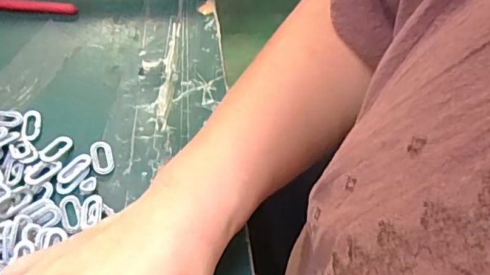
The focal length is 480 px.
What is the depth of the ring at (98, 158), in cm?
33.5
